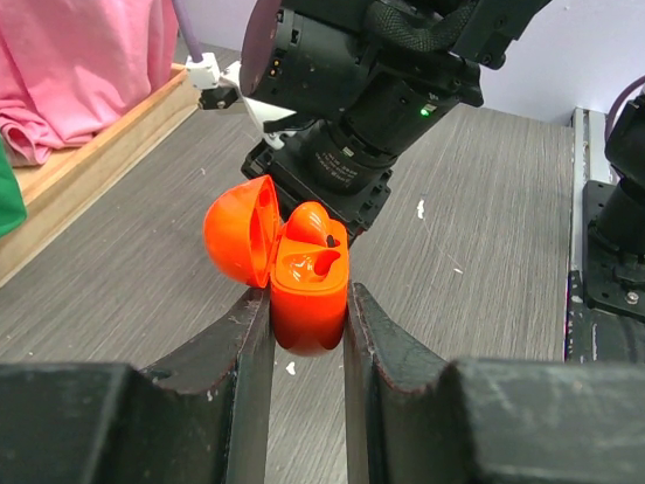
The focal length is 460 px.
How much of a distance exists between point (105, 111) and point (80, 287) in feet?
0.796

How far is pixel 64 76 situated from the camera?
0.533m

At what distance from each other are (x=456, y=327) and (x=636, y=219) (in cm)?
20.0

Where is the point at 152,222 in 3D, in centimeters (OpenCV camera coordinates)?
(-16.9, -1.9, 45.2)

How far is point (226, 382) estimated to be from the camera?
0.068m

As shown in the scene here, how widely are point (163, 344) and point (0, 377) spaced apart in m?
0.341

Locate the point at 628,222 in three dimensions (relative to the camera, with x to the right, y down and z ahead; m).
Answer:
(0.282, -0.018, 0.425)

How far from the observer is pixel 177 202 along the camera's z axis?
1.564 feet

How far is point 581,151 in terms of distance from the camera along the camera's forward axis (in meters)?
0.598

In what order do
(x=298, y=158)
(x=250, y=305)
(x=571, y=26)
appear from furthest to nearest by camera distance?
(x=571, y=26) > (x=298, y=158) > (x=250, y=305)

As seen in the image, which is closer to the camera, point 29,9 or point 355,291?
point 355,291

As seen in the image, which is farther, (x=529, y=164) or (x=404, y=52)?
(x=529, y=164)

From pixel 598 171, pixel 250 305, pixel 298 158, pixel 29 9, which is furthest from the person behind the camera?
pixel 598 171

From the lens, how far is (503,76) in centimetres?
70.1

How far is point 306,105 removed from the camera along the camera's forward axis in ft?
0.782

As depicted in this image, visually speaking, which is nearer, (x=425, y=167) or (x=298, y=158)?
(x=298, y=158)

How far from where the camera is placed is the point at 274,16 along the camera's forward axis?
0.691 feet

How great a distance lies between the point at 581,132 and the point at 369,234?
386 mm

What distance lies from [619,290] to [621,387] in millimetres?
450

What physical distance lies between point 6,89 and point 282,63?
50.0 centimetres

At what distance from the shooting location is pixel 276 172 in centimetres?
31.2

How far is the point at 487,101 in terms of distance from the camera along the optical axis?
73.0 cm

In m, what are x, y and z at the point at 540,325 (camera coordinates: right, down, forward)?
(0.184, 0.070, 0.388)
